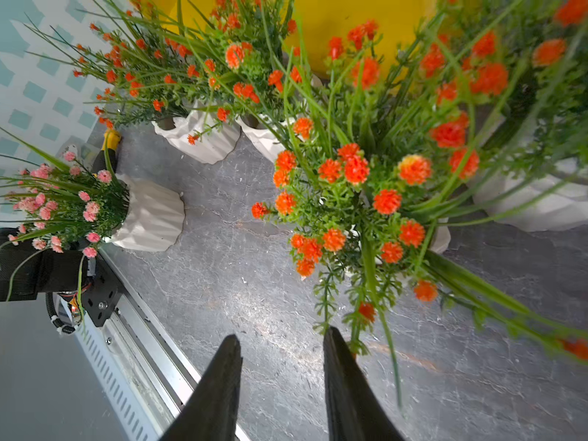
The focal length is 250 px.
<question>So how far away from us is the orange-blossom plant at (x=357, y=190) in this picture? In mm, please. Reply in plain English.</question>
<answer>The distance from the camera to the orange-blossom plant at (x=357, y=190) comes out to 102mm.</answer>
<question>So how far away from us is the point at (x=552, y=129) in this picture? In mm, please. Reply in plain English.</question>
<answer>The distance from the camera to the point at (x=552, y=129) comes out to 108mm.</answer>
<question>So how far away from us is the point at (x=193, y=358) in this picture? In mm, please. Reply in plain English.</question>
<answer>The distance from the camera to the point at (x=193, y=358) comes out to 299mm.</answer>
